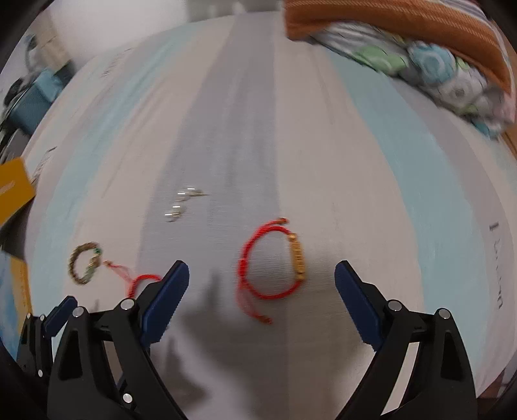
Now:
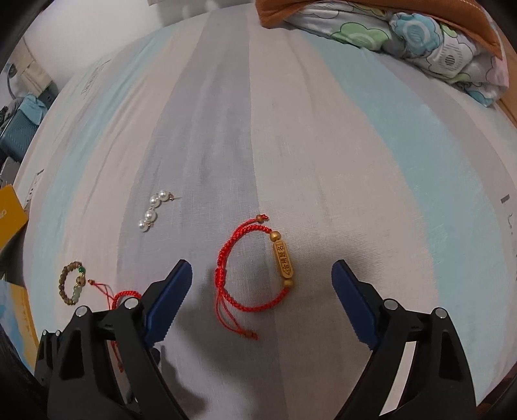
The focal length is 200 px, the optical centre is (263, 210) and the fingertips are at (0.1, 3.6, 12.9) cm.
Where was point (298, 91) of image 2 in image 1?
[318, 108]
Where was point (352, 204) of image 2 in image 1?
[358, 217]
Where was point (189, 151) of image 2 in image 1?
[216, 153]
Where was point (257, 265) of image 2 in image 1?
[275, 260]
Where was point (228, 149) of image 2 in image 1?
[253, 157]
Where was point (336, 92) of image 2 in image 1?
[352, 114]
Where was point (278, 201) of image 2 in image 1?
[296, 208]
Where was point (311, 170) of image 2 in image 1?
[326, 183]
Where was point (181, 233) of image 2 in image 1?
[208, 227]
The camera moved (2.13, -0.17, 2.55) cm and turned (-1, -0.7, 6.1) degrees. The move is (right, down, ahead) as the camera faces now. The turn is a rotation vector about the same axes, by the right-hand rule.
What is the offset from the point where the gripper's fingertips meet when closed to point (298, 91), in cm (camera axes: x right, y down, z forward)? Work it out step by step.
Same point in image 1: (318, 108)
Lens distortion: too large to triangulate
Estimated depth ~ 23.1 cm
Right of the camera ~ 4.8 cm
Down from the camera ~ -16.1 cm
From the fingertips = (right, down, depth) - fingertips = (4.8, -16.1, 23.1) - (0.1, 3.6, 12.9) = (4.7, -19.7, 10.2) cm
Is that point where the fingertips would close? no
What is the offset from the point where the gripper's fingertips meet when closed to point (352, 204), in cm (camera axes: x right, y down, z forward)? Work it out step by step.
Same point in image 1: (358, 217)
Lens distortion: small
With the camera's turn undone = (358, 217) rotated by (1, 0.7, -6.1) degrees = (361, 203)
Disparity in x = 361 - 352 = 9 px, too small to triangulate
Estimated depth ~ 15.5 cm
Right of the camera ~ 7.5 cm
Down from the camera ~ -0.5 cm
From the fingertips = (right, down, depth) - fingertips = (7.5, -0.5, 15.5) - (0.1, 3.6, 12.9) = (7.4, -4.1, 2.6) cm
Is that point where the fingertips would close? no
